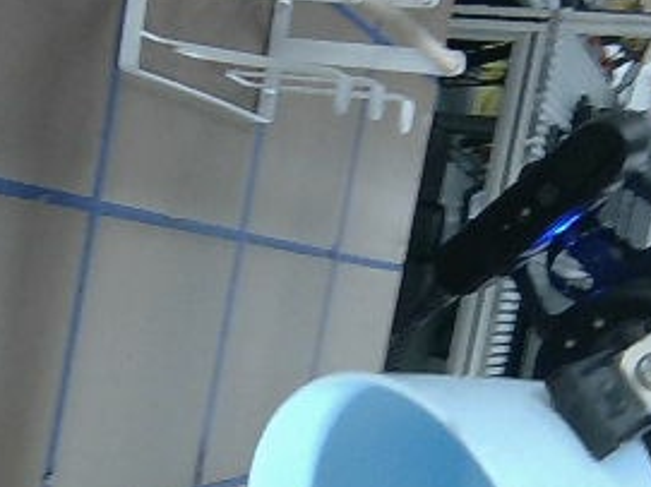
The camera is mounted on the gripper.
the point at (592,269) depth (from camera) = 38 centimeters
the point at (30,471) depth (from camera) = 77 centimeters
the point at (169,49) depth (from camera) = 86 centimeters
